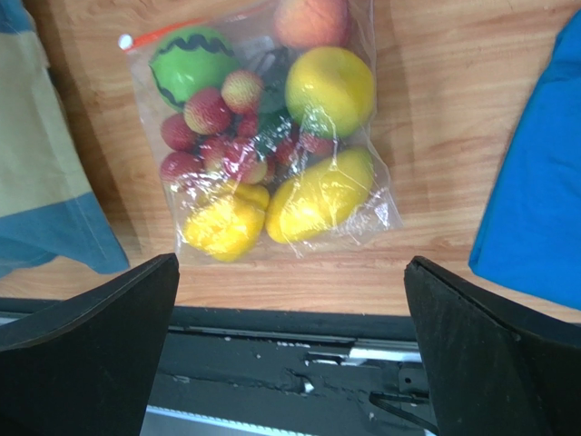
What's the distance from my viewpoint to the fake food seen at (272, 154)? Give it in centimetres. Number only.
33.0
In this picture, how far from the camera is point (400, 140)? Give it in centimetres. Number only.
35.8
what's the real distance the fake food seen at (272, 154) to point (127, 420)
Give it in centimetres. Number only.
25.1
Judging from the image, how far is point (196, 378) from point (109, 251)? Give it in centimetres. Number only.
20.4
